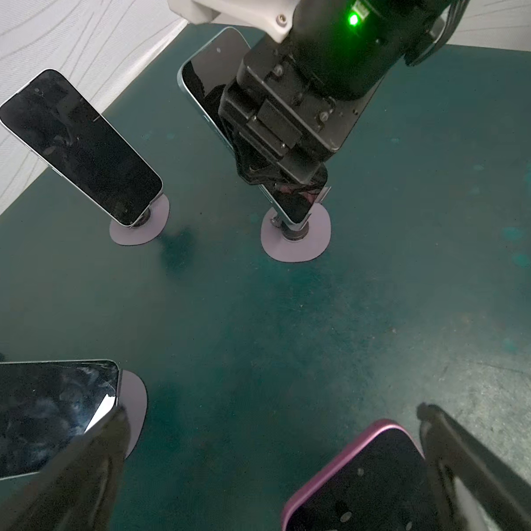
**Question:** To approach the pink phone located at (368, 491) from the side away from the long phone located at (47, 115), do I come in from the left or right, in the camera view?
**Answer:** right

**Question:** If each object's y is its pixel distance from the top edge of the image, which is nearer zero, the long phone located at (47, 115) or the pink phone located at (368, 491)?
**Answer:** the long phone

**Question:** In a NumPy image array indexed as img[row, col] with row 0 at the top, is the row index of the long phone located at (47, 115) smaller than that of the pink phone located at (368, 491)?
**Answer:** yes

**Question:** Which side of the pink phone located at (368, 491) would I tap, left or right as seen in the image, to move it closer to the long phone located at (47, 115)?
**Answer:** right

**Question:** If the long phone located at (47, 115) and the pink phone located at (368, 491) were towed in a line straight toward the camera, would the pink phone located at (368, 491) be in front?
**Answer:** yes

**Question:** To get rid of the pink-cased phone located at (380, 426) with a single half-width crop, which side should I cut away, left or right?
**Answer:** right

